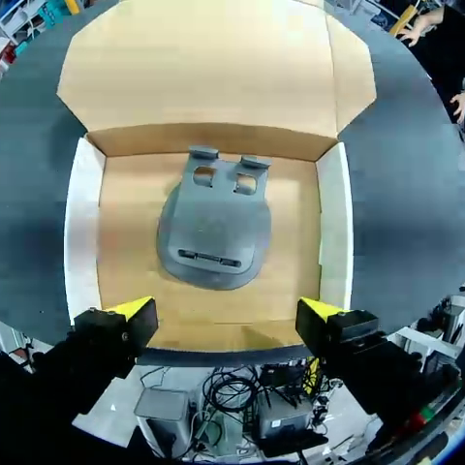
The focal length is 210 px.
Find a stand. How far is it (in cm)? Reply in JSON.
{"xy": [213, 232], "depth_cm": 13.3}
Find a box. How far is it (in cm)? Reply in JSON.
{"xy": [81, 232], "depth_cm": 13.2}
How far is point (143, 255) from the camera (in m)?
0.15
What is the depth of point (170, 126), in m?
0.12
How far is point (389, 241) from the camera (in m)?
0.17
